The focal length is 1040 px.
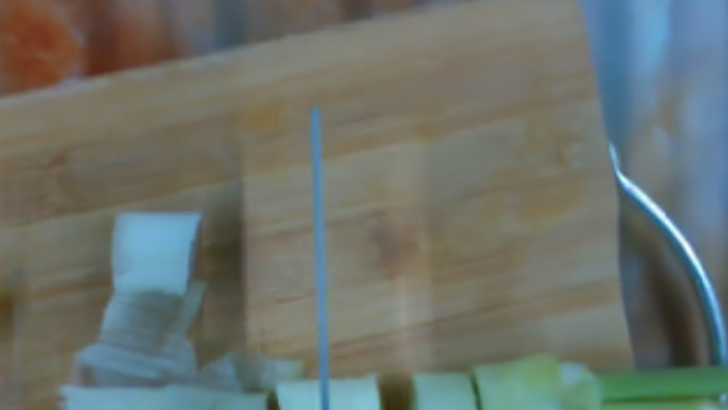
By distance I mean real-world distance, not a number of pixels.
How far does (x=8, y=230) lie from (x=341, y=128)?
106 mm

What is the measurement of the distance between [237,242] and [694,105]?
0.15 meters

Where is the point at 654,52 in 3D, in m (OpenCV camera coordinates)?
(0.091, -0.048, 0.336)

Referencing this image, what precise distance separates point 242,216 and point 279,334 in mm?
38

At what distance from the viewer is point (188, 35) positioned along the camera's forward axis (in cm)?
33.1

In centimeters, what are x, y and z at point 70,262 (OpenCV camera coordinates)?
(-8.9, 1.8, 31.6)

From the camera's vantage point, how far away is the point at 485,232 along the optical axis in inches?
12.57

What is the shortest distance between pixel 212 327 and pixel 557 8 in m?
0.14

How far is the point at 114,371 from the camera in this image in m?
0.31

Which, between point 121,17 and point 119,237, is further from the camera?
point 121,17

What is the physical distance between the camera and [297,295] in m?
0.32

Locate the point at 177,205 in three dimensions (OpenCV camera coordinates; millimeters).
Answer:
(-57, 0, 317)

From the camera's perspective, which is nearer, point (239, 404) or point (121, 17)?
point (239, 404)

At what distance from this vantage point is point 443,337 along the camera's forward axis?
1.051 feet

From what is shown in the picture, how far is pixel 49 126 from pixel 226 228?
6.1 centimetres

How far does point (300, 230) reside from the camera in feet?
1.04

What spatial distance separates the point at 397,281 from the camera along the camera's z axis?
31.9cm

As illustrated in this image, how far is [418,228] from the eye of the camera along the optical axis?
1.046 ft

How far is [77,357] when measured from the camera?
0.32m

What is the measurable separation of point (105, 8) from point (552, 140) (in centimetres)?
14.4
